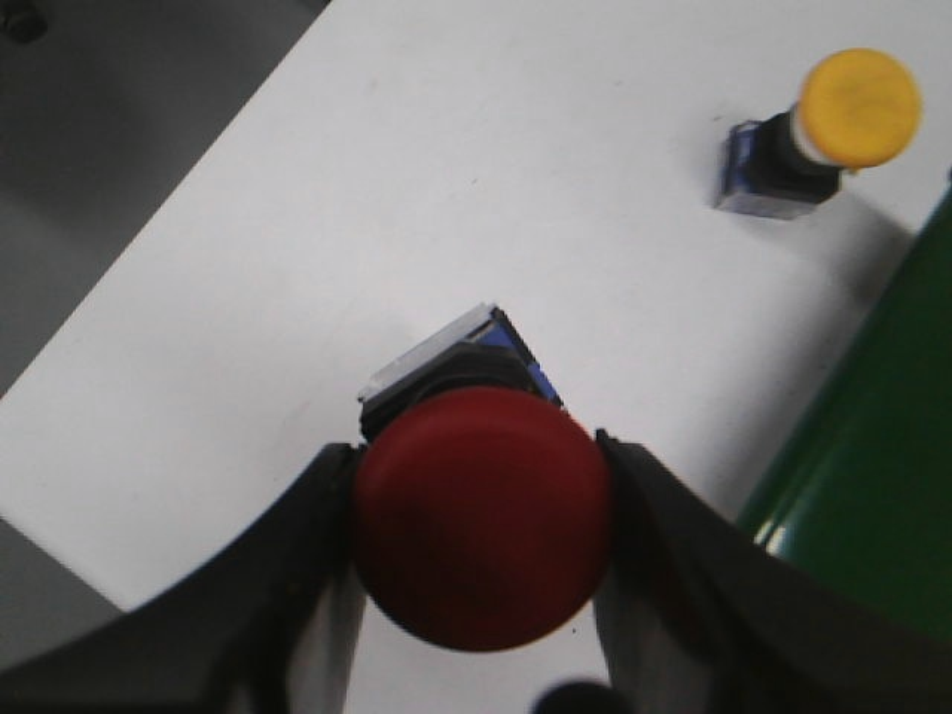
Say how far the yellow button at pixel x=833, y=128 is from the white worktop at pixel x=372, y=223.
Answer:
Approx. 16.6 centimetres.
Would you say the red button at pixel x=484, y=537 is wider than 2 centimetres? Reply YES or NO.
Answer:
YES.
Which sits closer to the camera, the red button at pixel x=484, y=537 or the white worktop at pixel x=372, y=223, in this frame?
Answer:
The red button.
